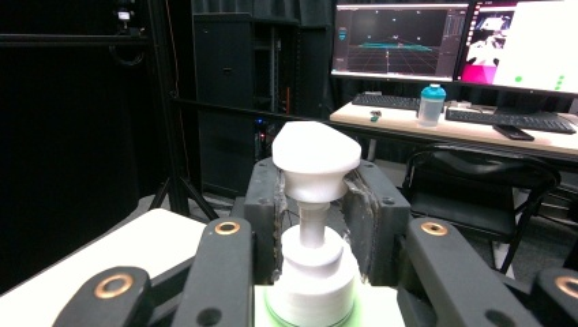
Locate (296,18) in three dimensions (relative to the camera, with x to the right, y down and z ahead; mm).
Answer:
(54, -962, 1960)

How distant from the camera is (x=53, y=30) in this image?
111.5cm

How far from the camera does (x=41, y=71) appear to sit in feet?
3.66

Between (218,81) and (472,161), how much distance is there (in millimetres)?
1282

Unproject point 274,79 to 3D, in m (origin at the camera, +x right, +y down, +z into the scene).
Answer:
(-0.099, -0.605, 2.147)

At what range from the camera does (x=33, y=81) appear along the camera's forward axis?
3.607 ft

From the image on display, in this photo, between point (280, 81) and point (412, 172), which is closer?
point (412, 172)

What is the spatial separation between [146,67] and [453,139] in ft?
4.62

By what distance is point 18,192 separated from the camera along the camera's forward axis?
1137 millimetres

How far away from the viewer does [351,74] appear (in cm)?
156.2

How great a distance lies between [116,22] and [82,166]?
0.68m

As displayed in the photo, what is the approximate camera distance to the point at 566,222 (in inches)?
68.51

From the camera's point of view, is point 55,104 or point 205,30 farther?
point 205,30

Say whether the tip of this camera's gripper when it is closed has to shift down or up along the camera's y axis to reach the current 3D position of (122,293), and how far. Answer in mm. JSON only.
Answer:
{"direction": "down", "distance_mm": 17}

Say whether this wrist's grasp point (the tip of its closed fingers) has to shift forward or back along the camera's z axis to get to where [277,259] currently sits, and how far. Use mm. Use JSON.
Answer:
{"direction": "back", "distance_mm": 34}

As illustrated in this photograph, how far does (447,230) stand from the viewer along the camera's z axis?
7.0cm

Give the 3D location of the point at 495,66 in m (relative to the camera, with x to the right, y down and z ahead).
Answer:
(0.893, -0.419, 1.267)

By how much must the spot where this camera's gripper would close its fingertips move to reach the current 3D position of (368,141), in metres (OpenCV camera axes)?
(0.534, -0.156, 1.891)

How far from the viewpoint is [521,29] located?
1.17 meters

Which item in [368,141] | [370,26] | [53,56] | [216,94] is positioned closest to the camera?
[53,56]

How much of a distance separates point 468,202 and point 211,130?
138.1 centimetres

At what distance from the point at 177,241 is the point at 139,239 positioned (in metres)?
0.09

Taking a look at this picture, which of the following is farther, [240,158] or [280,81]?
[280,81]

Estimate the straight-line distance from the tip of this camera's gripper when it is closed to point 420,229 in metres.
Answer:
0.05

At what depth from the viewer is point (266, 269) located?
78 mm

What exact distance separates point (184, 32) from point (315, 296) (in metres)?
1.60

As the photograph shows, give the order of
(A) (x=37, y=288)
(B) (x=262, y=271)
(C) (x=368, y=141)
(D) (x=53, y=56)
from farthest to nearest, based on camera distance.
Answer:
(C) (x=368, y=141) > (D) (x=53, y=56) > (A) (x=37, y=288) > (B) (x=262, y=271)
